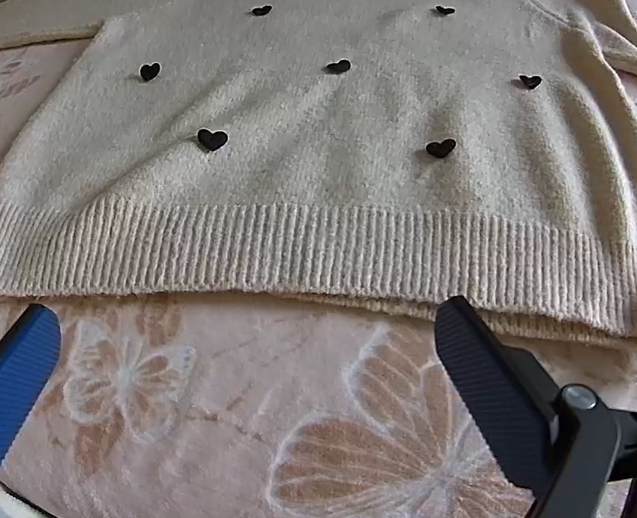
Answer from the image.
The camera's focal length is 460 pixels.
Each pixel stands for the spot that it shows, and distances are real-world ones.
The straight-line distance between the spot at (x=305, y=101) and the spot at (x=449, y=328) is 0.254 m.
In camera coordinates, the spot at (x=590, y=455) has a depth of 0.061 m.
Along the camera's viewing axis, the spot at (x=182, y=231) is 0.256 m out.
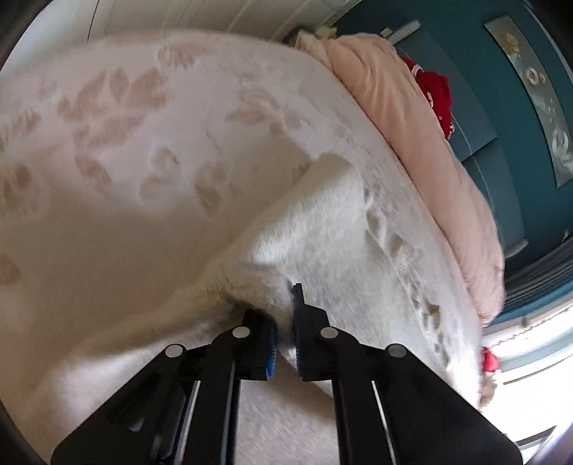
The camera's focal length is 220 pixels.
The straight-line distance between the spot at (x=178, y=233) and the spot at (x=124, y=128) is 0.087 m.
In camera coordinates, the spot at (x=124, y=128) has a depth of 0.108 m.
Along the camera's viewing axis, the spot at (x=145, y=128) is 0.119 m out.
